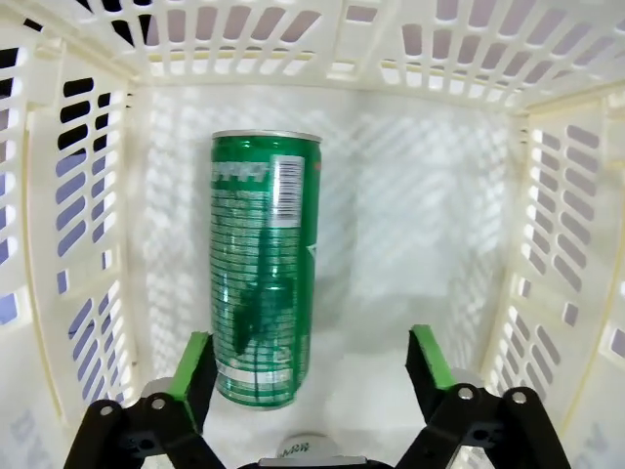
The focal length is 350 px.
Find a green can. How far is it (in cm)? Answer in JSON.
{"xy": [266, 170], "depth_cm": 13.6}
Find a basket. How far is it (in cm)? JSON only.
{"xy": [467, 117], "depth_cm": 18.5}
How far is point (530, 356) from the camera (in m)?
0.165
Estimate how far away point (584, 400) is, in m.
0.114
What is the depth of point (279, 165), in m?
0.137
